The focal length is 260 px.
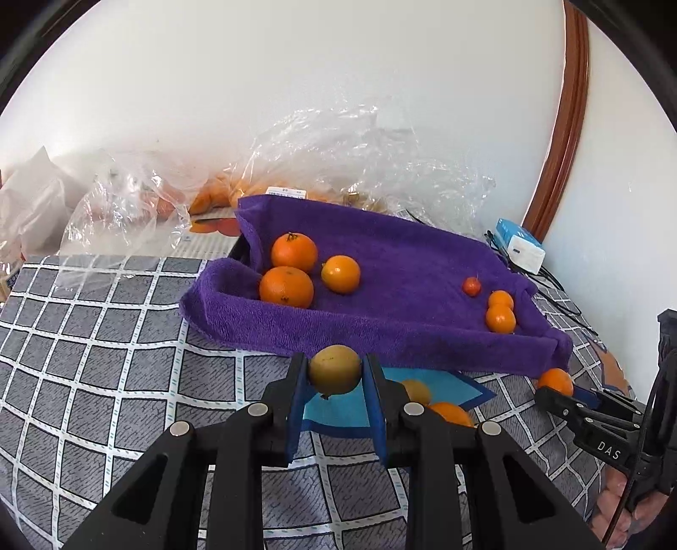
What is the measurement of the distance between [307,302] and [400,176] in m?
0.304

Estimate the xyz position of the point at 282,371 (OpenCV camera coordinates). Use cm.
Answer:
(-3.3, 5.0, 16.0)

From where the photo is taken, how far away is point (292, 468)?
11.3 cm

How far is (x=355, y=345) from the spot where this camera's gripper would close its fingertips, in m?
0.039

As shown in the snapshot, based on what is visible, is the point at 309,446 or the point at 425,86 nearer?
the point at 309,446

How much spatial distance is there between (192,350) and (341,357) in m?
0.106

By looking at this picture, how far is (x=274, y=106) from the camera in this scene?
1.095 feet

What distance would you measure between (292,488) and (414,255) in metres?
0.297

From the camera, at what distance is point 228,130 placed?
341 mm

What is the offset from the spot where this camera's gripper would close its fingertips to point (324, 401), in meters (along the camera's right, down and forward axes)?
(-0.006, 0.032, 0.021)

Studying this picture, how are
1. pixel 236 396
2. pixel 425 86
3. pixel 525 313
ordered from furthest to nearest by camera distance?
pixel 425 86, pixel 525 313, pixel 236 396

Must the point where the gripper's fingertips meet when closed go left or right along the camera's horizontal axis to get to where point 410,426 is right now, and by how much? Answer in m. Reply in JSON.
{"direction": "right", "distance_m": 0.024}

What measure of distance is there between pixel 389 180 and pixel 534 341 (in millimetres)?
312

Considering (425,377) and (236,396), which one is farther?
(425,377)

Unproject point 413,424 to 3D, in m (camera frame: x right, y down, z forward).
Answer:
(0.024, 0.040, 0.070)

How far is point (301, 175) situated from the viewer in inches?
14.05

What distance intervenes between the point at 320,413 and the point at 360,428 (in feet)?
0.085

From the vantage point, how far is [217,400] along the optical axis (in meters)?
0.135

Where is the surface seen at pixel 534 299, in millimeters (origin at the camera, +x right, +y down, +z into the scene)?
(321, 9, 328)

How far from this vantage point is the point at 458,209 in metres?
0.420

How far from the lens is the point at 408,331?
0.546 ft

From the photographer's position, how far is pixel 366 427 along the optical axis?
143 millimetres

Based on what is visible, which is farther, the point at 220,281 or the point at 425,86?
the point at 425,86

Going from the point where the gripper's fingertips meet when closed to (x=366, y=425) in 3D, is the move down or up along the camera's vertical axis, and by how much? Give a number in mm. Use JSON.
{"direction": "down", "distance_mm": 46}

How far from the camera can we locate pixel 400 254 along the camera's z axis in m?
0.319

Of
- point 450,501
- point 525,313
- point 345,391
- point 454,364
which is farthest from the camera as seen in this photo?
point 525,313

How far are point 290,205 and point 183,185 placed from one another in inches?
5.43
